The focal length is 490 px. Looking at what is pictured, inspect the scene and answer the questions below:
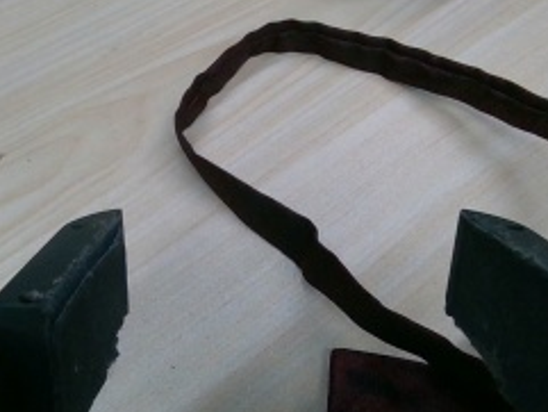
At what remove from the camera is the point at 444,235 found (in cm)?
15.9

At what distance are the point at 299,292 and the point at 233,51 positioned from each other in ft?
0.331

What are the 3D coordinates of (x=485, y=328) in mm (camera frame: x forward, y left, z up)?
(89, -37, -22)

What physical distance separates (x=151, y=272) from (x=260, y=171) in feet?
0.168

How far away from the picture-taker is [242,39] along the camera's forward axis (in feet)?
0.662

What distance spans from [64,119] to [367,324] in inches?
5.34

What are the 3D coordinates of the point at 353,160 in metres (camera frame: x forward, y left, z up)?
(0.175, -0.028, 0.016)

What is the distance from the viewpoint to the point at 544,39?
20.7 centimetres

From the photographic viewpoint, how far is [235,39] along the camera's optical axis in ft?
0.690

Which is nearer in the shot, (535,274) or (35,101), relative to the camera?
(535,274)

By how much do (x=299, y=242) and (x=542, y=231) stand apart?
7.7 centimetres

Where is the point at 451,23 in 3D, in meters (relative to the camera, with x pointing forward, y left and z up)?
(0.213, -0.075, 0.077)

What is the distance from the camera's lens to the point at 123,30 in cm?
21.5

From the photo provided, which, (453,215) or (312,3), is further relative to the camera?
(312,3)

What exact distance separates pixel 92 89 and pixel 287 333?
126 mm

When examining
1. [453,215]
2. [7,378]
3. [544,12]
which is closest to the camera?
[7,378]

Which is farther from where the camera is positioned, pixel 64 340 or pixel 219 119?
pixel 219 119

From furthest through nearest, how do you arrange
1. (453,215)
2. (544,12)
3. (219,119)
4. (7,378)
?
(544,12)
(219,119)
(453,215)
(7,378)

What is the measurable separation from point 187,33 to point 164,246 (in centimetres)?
10.4

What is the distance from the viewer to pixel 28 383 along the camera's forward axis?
0.215 ft

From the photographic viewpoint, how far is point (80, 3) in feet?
0.741

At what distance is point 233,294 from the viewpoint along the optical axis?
149 millimetres

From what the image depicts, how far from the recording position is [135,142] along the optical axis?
0.595ft
